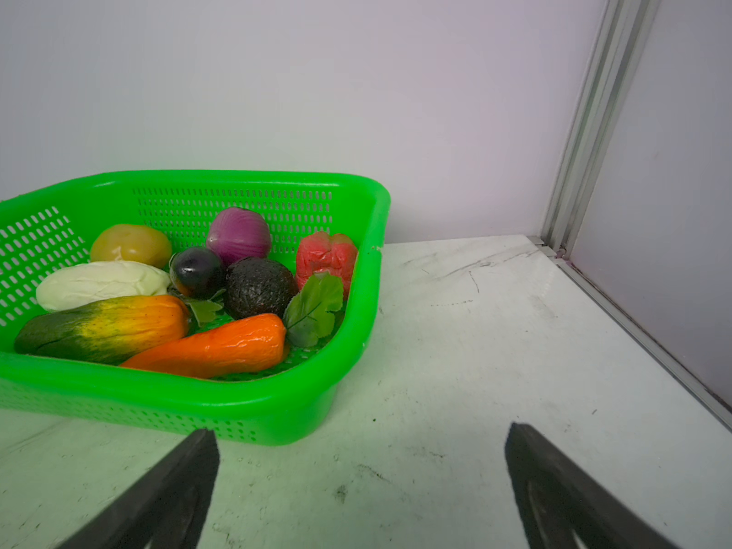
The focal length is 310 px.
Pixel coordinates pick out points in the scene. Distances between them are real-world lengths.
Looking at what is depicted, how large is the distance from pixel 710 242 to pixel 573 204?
14.9 centimetres

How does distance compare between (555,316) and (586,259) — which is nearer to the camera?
(555,316)

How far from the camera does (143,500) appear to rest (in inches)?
2.63

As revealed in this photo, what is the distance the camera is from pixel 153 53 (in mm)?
299

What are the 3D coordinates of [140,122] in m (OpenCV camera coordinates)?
(-0.250, -0.158, 0.330)

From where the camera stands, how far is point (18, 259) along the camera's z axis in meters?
0.28

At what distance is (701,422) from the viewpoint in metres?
0.22

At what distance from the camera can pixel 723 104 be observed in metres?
0.25

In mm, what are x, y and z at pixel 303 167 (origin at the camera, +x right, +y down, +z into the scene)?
(-77, -123, 371)

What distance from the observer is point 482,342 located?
0.898 feet

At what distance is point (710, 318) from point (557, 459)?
307 mm

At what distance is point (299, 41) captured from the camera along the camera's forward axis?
305 millimetres

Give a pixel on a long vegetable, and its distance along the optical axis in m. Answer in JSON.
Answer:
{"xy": [105, 327], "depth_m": 0.233}

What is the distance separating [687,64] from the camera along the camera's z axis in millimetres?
269

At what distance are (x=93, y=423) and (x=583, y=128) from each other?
534mm

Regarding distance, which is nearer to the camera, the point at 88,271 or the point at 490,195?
the point at 88,271

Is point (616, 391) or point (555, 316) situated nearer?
point (616, 391)

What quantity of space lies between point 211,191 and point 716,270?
0.48 metres
